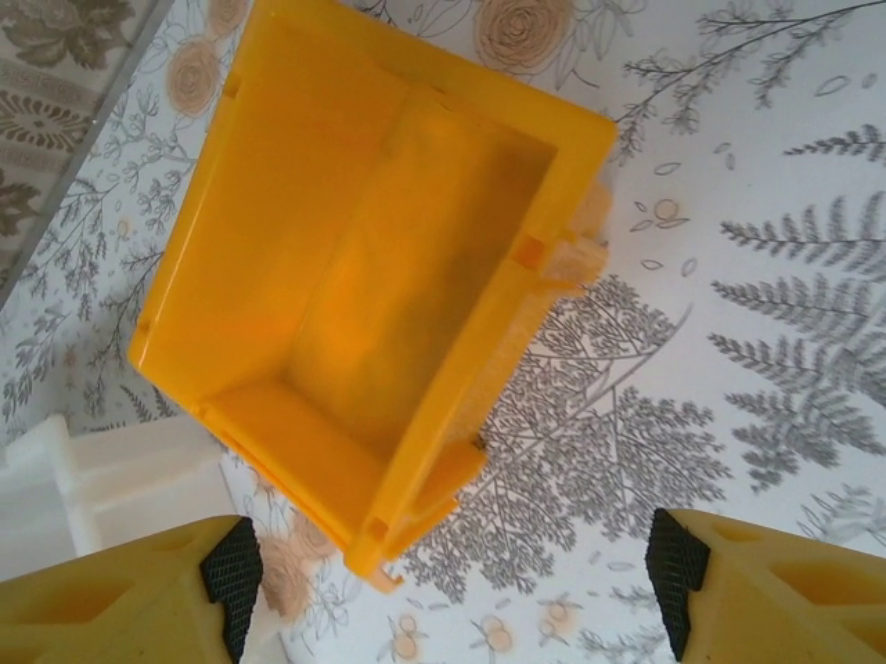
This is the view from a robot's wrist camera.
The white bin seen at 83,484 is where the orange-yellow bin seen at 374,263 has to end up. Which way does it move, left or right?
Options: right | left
left
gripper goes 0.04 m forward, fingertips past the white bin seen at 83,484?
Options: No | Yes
No
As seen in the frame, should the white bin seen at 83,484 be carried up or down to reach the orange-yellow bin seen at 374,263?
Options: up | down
up
